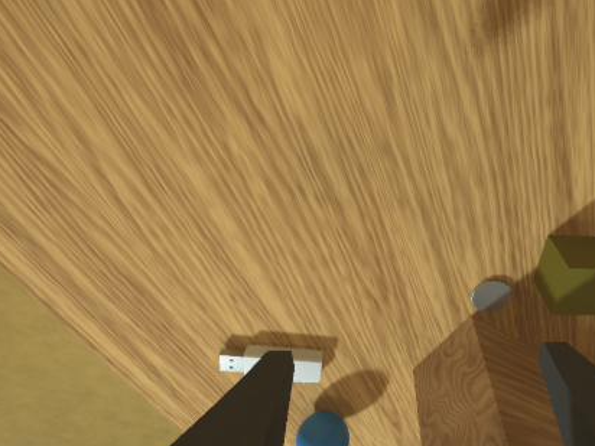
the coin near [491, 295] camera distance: 17.8 centimetres
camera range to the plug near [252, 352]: 21.1 centimetres
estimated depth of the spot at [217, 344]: 21.9 centimetres
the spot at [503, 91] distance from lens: 13.4 centimetres
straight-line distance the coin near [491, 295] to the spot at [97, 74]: 17.1 centimetres
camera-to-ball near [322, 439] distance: 21.7 centimetres
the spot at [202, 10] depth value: 14.0 centimetres
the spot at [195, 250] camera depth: 18.9 centimetres
